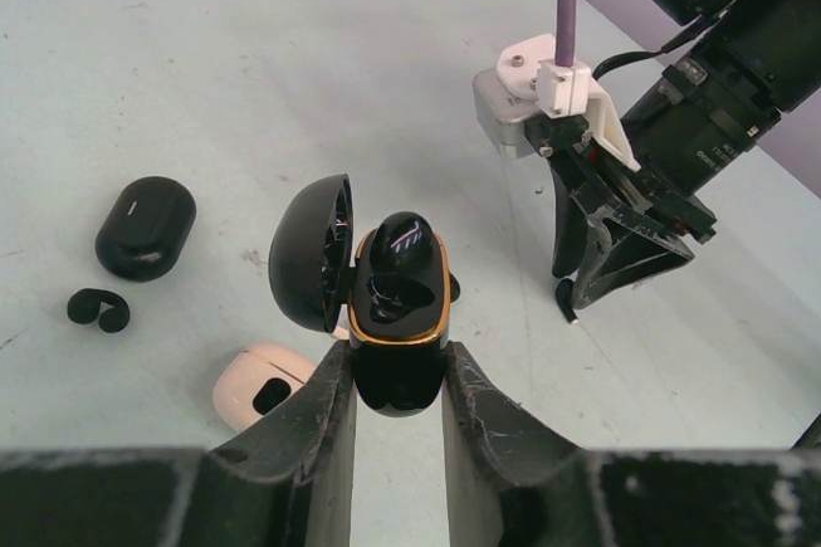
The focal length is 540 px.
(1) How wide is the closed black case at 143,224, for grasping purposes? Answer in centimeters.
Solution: about 3.9 centimeters
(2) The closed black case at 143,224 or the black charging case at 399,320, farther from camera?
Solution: the closed black case
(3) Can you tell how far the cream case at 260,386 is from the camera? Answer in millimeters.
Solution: about 243 millimeters
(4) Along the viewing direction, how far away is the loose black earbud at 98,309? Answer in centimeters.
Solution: about 25.8 centimeters
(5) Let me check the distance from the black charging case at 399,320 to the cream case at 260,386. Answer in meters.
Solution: about 0.147 meters
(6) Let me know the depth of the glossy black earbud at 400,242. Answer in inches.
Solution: about 5.2 inches
